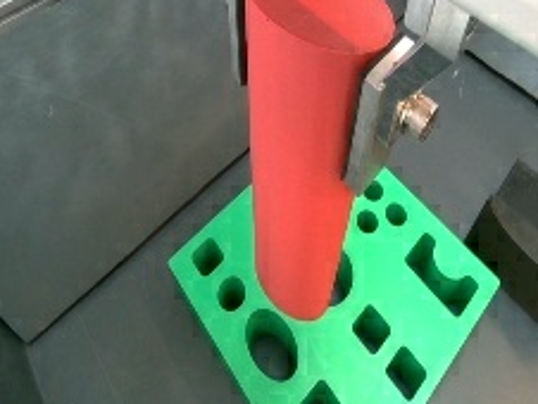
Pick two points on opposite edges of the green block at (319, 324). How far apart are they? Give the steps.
Real size ≈ 23.1 cm
Opposite edges: (245, 399), (430, 214)
Size in the image = √((430 - 245)² + (399 - 214)²) = 262 px
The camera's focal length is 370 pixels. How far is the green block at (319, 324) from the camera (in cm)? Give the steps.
Distance from the camera = focal length · real size / size in the image = 370 · 23.1 / 262 = 32.6 cm
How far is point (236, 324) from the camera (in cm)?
34.3
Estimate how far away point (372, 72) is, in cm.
11.8
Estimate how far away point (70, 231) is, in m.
0.394
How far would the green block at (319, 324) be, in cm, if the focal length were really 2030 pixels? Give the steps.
Distance from the camera = focal length · real size / size in the image = 2030 · 23.1 / 262 = 179.0 cm
